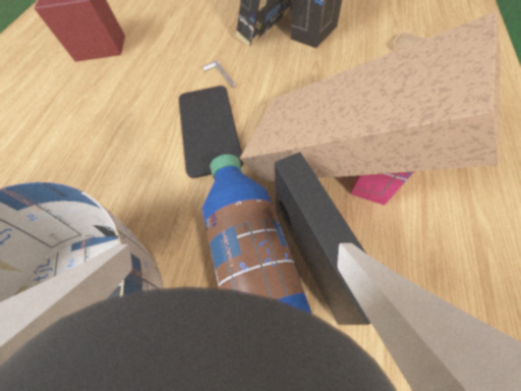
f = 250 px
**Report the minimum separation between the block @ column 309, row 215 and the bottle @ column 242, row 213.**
Roughly 0.7 centimetres

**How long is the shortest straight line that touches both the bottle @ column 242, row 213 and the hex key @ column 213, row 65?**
Roughly 14.8 centimetres

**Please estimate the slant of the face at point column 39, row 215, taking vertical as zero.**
Roughly 7 degrees

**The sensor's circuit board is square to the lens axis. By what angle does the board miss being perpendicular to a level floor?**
Roughly 62 degrees

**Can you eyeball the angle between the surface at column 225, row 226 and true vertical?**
Roughly 67 degrees

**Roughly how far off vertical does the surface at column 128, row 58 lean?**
Roughly 90 degrees

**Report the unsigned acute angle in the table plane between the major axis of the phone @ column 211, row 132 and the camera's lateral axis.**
Roughly 77 degrees

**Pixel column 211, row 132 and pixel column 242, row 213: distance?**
Roughly 15.4 centimetres

